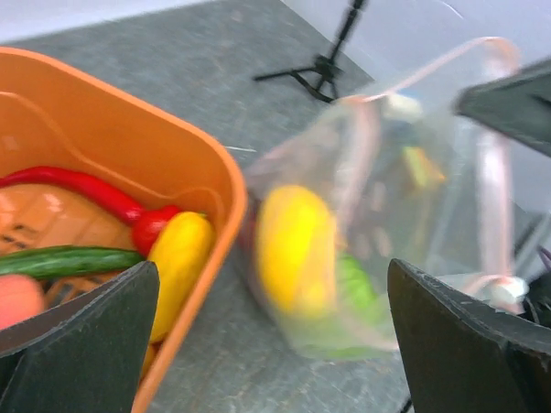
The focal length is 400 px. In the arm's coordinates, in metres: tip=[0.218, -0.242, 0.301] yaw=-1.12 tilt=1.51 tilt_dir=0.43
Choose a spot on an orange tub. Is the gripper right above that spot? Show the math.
Orange tub: pixel (65, 101)
Where the gripper would land: (192, 410)
Error right in the picture ≈ -0.155 m
Error up in the picture ≈ 0.224 m
Picture right, in the arm's axes = (cos(yaw), sin(yaw)) = (cos(-1.12), sin(-1.12)) = (0.436, -0.900)
Picture up, in the arm's axes = (-sin(yaw), cos(yaw)) = (0.900, 0.436)
Move = error right × picture right + error up × picture up = -0.155 × (0.436, -0.900) + 0.224 × (0.900, 0.436) = (0.134, 0.237) m
Goal = tip + move = (0.218, -0.242) + (0.134, 0.237) = (0.352, -0.005) m
Length of the move = √(0.134² + 0.237²) = 0.272 m
Lined up (within 0.02 m)? 0.272 ≥ 0.02, so no
